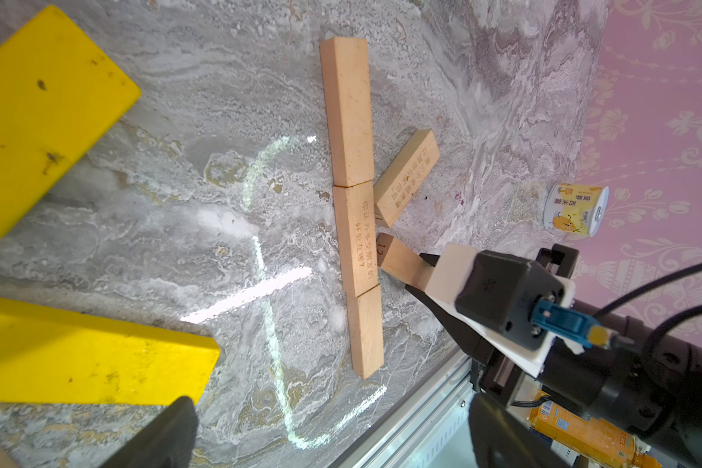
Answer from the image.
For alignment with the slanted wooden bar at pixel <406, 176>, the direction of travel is right.
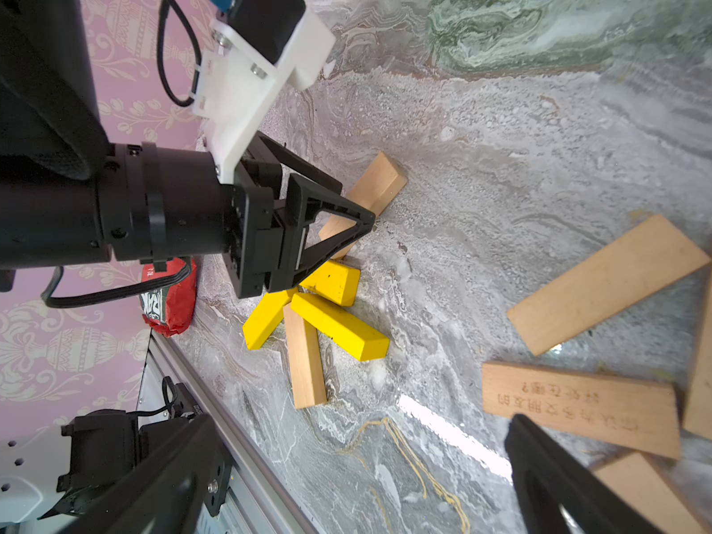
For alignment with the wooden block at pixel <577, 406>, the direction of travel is right.
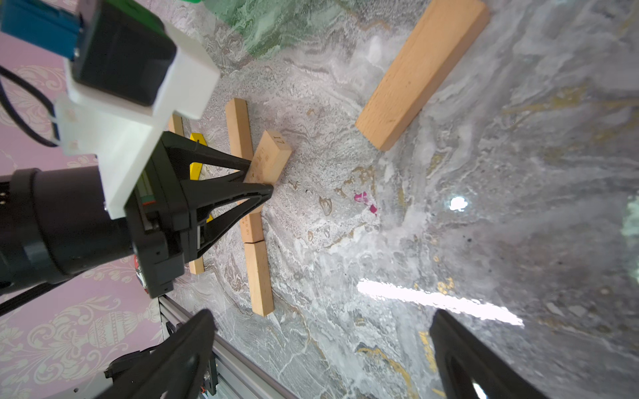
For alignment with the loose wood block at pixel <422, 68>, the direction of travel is right.
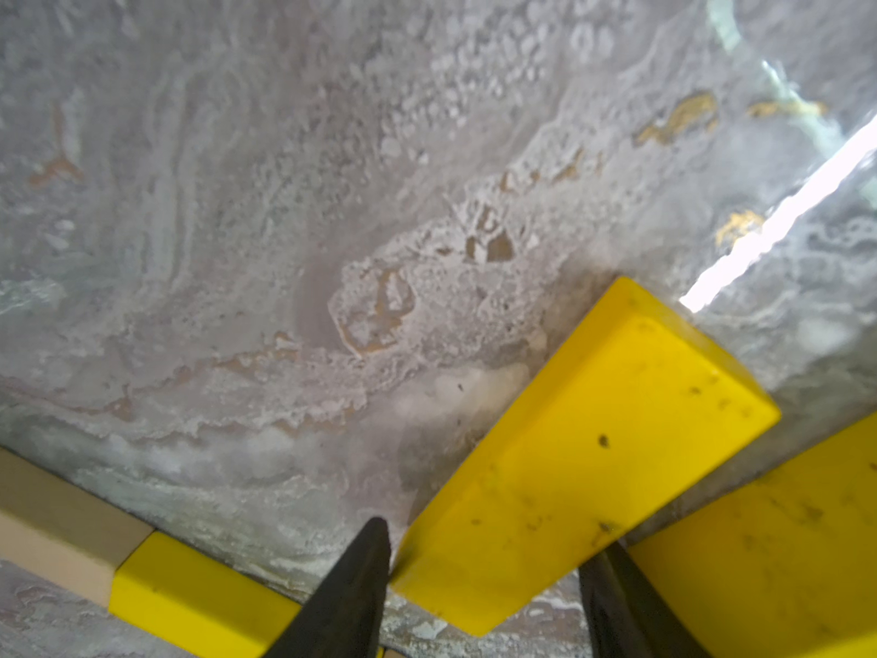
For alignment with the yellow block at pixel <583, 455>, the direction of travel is right.
